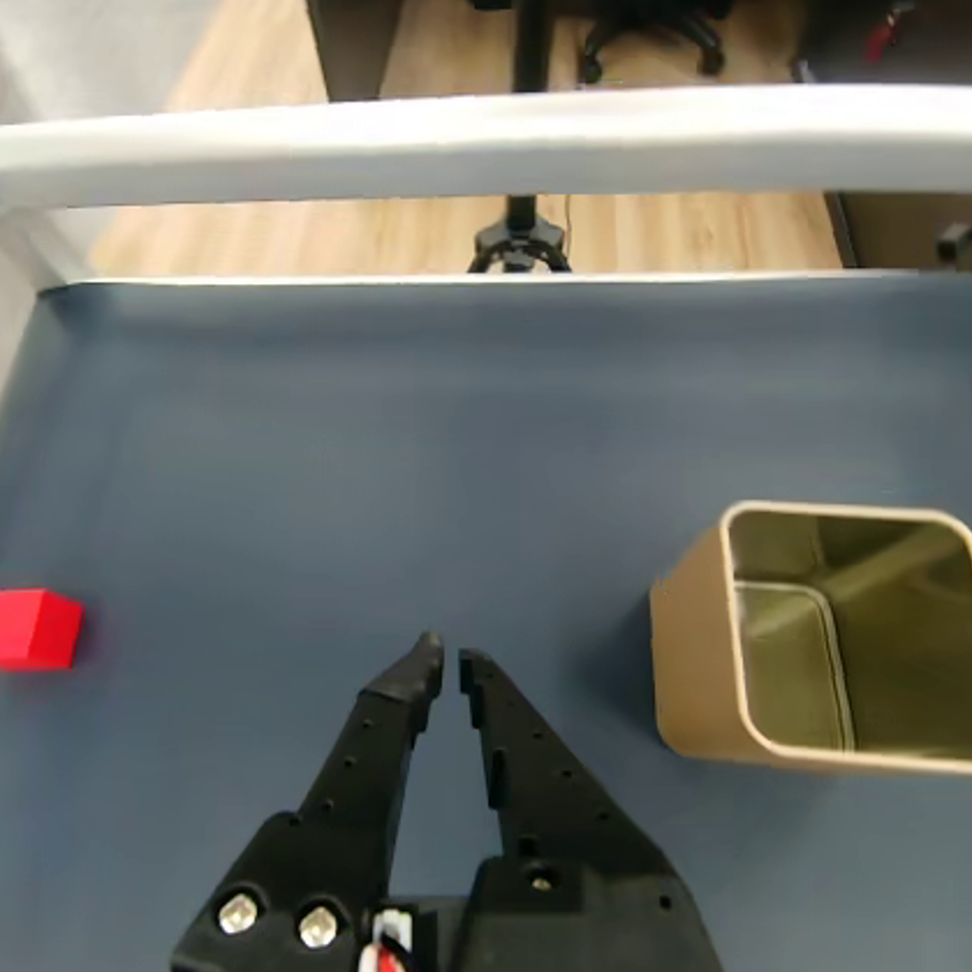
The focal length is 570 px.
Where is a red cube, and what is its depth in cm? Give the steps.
Position in the image: (24, 630)
Endpoints: (20, 591), (20, 669)
Span in pixels = 669 - 591 = 78 px
True span: about 3.6 cm
Distance = focal length * true span / span in pixels = 570 * 3.6 / 78 = 26.3 cm
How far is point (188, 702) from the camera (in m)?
0.258
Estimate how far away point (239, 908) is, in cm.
8.1
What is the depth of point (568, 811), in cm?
9.4
